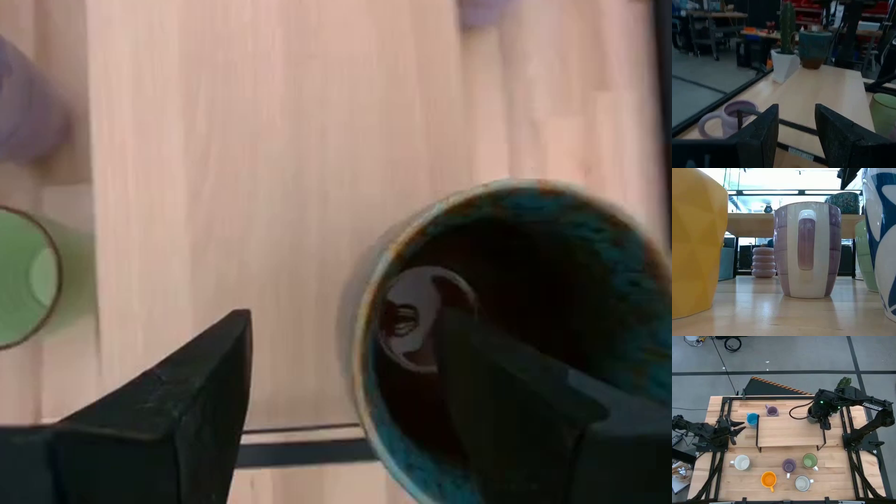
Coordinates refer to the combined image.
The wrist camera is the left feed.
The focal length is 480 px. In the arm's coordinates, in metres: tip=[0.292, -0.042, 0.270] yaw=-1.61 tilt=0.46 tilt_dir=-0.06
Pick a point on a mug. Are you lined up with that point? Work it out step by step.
Mug: pixel (525, 323)
Spot straight below the gripper: (342, 322)
Error right in the image ~ 0.083 m
Error up in the image ~ -0.005 m
Image right, in the arm's axes = (cos(yaw), sin(yaw)) = (cos(-1.61), sin(-1.61)) = (-0.039, -0.999)
Image up, in the arm's axes = (-sin(yaw), cos(yaw)) = (0.999, -0.039)
Move = error right * image right + error up * image up = 0.083 * (-0.039, -0.999) + (-0.005) * (0.999, -0.039) = (-0.008, -0.083) m
Target = tip + move = (0.292, -0.042) + (-0.008, -0.083) = (0.284, -0.125) m
Length of the move = sqrt((-0.008)**2 + (-0.083)**2) = 0.083 m
Lined up (within 0.02 m)? 0.083 >= 0.02, so no
